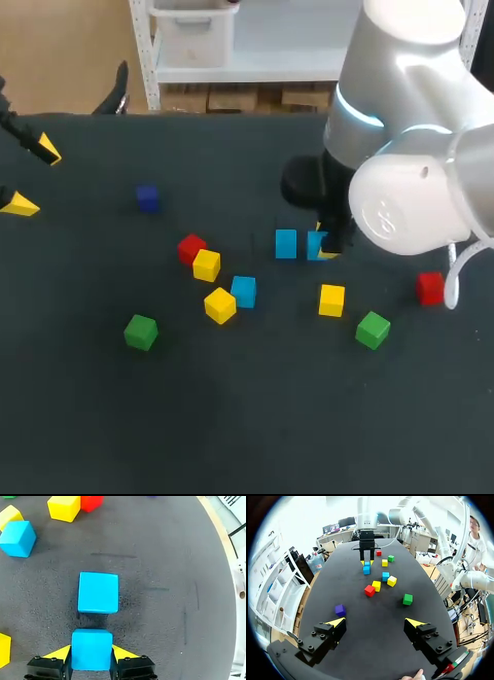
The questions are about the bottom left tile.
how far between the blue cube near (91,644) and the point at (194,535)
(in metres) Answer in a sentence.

The direct distance between the blue cube near (91,644) and the point at (194,535) works out to 0.246 m.

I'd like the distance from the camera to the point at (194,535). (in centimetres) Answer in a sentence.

The point at (194,535) lies at roughly 20.5 cm from the camera.

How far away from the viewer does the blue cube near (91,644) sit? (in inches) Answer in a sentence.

The distance between the lens and the blue cube near (91,644) is 3.2 in.

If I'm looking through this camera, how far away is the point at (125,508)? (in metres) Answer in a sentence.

In this image, the depth of the point at (125,508) is roughly 0.167 m.

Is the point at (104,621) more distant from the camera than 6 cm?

Yes

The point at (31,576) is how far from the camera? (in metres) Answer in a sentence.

In this image, the depth of the point at (31,576) is roughly 0.107 m.

